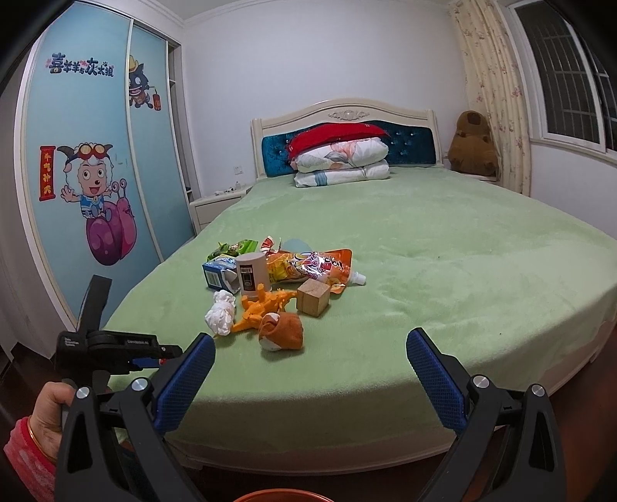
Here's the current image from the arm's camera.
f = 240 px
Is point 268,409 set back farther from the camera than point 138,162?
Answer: No.
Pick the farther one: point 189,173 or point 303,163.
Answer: point 189,173
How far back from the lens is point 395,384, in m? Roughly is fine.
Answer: 0.2
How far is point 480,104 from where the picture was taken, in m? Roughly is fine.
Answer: 1.5
